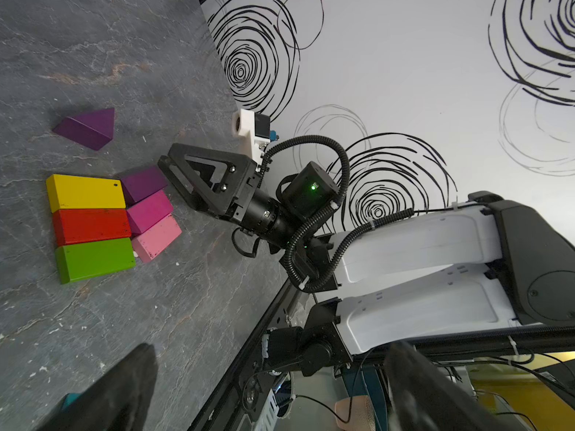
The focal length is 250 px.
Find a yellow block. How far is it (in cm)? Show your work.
Location: (72, 191)
Opposite edges: (84, 177), (86, 208)
Size in pixels = √((86 - 84)² + (208 - 177)²) = 31 px
Actual size ≈ 2.9 cm
Distance = focal length · actual size / size in pixels = 250 · 2.9 / 31 = 23.4 cm
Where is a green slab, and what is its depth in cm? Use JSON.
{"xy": [85, 260], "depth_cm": 21.7}
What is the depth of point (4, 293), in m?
0.18
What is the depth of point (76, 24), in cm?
29.5
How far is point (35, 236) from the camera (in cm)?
20.4
